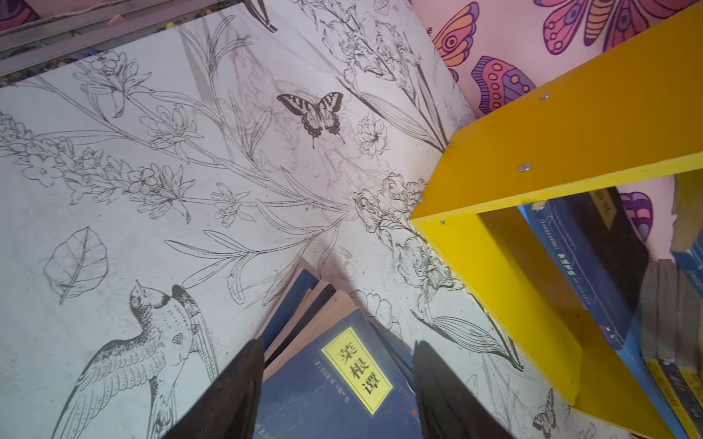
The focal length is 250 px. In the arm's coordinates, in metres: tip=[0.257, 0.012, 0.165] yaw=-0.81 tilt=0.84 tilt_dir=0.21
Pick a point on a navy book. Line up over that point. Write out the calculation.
Navy book: pixel (340, 394)
Going straight down, the gripper lands at: (248, 310)
Error right in the image ≈ 0.075 m
Error up in the image ≈ -0.067 m
Image right, in the arm's axes = (cos(yaw), sin(yaw)) = (cos(-0.81), sin(-0.81)) = (0.689, -0.724)
Image up, in the arm's axes = (-sin(yaw), cos(yaw)) = (0.724, 0.689)
Move = error right × image right + error up × image up = 0.075 × (0.689, -0.724) + (-0.067) × (0.724, 0.689) = (0.003, -0.100) m
Target = tip + move = (0.257, 0.012) + (0.003, -0.100) = (0.260, -0.088) m
Distance to move = √(0.003² + (-0.100)²) = 0.100 m
Lined up before moving (within 0.02 m)? 0.100 ≥ 0.02, so no
